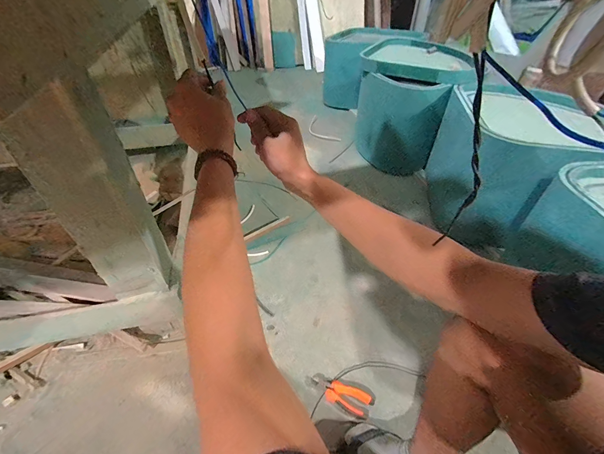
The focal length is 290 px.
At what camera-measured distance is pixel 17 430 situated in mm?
677

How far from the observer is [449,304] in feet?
1.133

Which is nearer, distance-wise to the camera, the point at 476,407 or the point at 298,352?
the point at 476,407

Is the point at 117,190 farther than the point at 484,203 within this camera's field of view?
No

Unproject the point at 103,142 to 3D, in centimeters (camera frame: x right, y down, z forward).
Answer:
(-32.9, -14.0, 47.5)

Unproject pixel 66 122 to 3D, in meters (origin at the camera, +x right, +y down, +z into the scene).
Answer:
(-0.344, -0.152, 0.419)

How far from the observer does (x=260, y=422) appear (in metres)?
0.168

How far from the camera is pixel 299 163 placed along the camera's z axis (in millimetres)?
391

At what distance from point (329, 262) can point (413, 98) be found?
0.804m

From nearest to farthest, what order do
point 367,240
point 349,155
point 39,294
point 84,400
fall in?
point 367,240 < point 84,400 < point 39,294 < point 349,155

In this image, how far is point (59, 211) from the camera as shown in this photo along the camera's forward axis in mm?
506

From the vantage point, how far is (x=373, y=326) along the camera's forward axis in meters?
0.892

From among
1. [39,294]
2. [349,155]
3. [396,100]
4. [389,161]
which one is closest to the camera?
[39,294]

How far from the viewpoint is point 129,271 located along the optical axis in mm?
650

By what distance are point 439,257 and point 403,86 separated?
1.142 meters

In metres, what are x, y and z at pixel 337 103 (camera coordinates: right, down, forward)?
(0.294, -1.020, 2.378)

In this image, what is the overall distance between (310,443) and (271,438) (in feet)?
0.079

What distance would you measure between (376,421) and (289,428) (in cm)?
64.3

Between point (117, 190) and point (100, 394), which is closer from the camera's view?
point (117, 190)

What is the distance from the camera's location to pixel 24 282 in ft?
2.878

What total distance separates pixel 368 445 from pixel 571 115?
129.3 cm

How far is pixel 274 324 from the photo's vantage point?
89.1 centimetres

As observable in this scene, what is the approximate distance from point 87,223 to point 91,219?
0.013 metres
